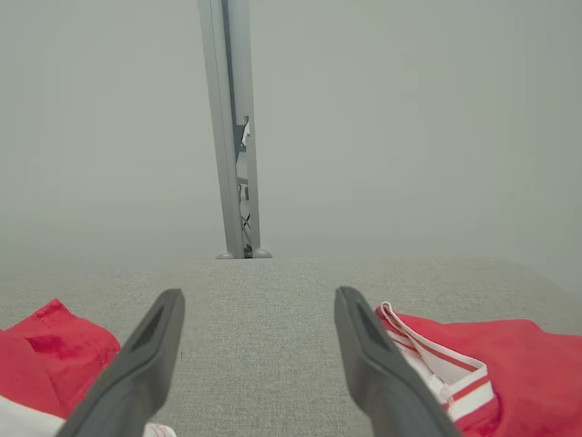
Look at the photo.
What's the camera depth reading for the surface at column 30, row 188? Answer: 70.7 centimetres.
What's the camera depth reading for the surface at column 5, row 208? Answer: 71.7 centimetres.
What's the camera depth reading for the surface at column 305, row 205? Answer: 76.4 centimetres.
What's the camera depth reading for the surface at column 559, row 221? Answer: 79.3 centimetres.
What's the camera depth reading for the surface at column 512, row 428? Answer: 17.6 centimetres.
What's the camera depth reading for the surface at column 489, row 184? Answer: 75.9 centimetres.
